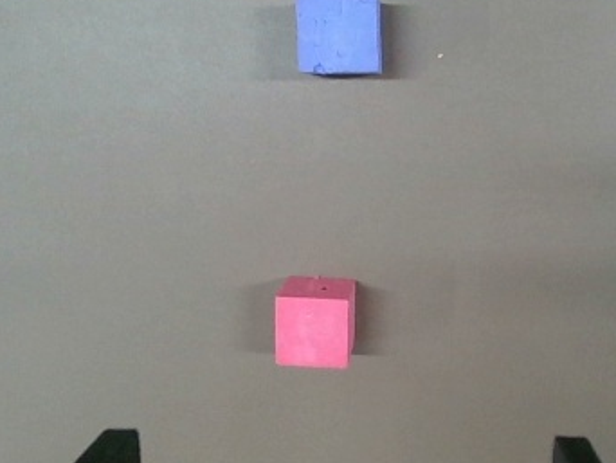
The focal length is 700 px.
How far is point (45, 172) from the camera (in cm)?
61.3
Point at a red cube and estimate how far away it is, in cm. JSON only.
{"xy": [316, 323], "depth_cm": 56.8}
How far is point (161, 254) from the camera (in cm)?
62.2
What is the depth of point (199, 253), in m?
0.620
